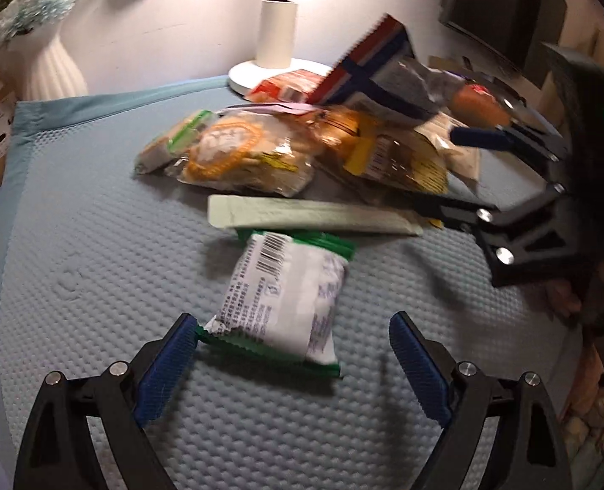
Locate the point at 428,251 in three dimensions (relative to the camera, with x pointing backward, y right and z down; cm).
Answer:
(-16.4, 8.7, 0.5)

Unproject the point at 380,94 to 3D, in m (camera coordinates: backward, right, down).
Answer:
(-0.132, 0.047, -0.089)

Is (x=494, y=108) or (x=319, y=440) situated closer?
(x=319, y=440)

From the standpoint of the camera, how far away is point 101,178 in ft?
0.535

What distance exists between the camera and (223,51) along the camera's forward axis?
0.299 metres

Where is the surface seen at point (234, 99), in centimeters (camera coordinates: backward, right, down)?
(-25.1, -7.4, -16.2)

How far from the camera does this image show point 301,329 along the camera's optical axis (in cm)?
11.0

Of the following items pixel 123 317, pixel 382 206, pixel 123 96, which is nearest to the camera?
pixel 123 317

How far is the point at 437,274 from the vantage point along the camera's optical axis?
0.154m

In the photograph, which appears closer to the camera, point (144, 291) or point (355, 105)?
point (144, 291)

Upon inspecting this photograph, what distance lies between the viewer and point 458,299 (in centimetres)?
14.6

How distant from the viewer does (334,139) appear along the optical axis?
0.602ft

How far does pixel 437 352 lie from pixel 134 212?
18.8 cm

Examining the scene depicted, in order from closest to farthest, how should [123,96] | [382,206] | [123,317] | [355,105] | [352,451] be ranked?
[352,451], [123,317], [355,105], [382,206], [123,96]

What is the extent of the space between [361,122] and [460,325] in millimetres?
149

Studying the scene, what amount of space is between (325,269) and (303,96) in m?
0.129

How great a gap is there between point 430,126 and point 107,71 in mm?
419

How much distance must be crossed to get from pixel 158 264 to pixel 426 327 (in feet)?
0.518

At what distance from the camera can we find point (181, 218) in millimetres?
153

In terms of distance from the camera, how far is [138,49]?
22.5cm

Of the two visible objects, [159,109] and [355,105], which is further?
[159,109]

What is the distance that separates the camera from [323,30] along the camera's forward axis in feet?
1.089

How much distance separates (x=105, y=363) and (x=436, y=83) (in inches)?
10.01
